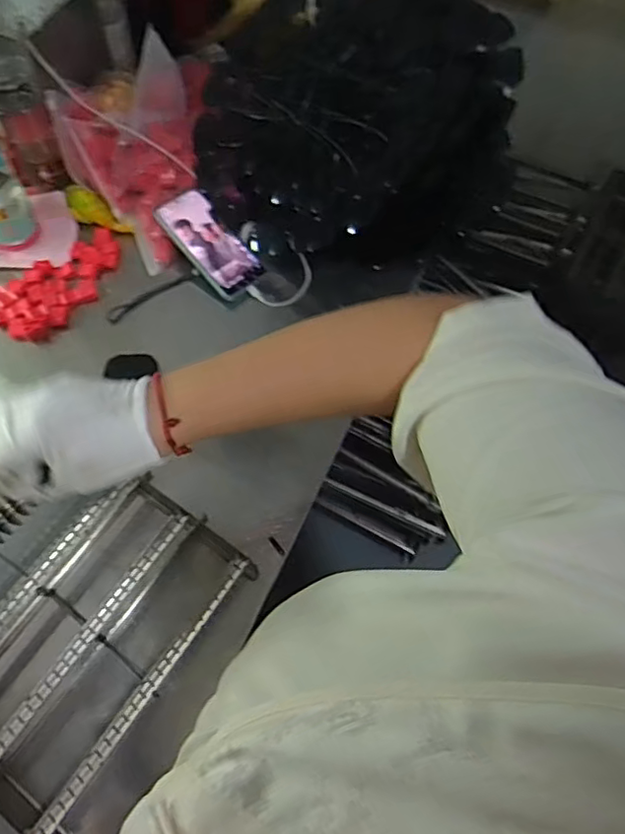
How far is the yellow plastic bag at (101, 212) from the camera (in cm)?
85.3
